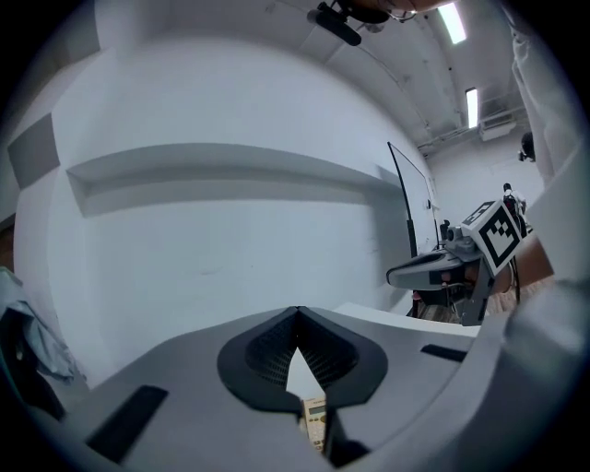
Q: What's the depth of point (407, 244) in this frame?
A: About 140.8 cm.
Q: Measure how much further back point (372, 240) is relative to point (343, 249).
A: About 17.9 cm.
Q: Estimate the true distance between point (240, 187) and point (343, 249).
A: About 66.8 cm.
